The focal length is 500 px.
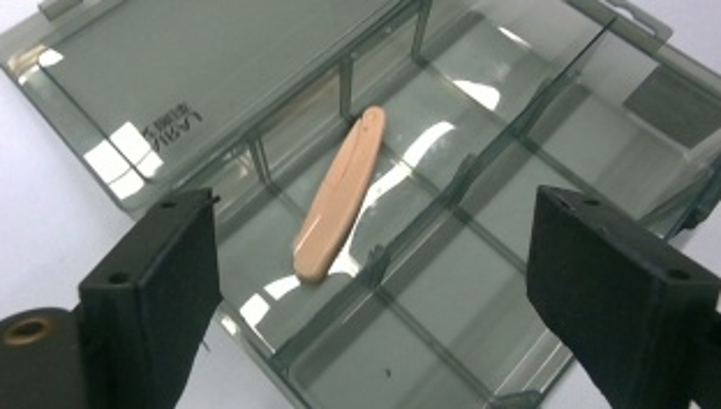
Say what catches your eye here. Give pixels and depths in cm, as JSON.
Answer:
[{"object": "tan stick", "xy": [340, 195], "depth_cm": 20.4}]

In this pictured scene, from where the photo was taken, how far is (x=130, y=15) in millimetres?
246

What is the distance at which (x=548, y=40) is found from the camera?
0.244m

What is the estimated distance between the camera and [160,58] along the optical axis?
236 millimetres

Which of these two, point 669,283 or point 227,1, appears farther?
point 227,1

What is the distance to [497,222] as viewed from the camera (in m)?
0.214

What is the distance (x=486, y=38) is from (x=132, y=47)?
176mm

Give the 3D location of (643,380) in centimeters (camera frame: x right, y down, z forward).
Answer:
(3.9, 2.4, 7.2)

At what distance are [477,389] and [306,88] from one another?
12.9 centimetres

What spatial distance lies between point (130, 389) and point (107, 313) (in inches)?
0.45

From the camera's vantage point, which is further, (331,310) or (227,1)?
(227,1)

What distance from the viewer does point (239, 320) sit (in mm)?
192

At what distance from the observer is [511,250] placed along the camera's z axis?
0.210 m

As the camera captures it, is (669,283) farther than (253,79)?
No

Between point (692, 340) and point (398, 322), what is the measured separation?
0.433 feet

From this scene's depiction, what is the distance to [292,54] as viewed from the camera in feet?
0.794

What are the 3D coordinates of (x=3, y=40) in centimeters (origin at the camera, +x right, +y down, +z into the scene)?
(-17.7, -8.1, 23.5)

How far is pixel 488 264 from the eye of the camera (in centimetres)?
20.7
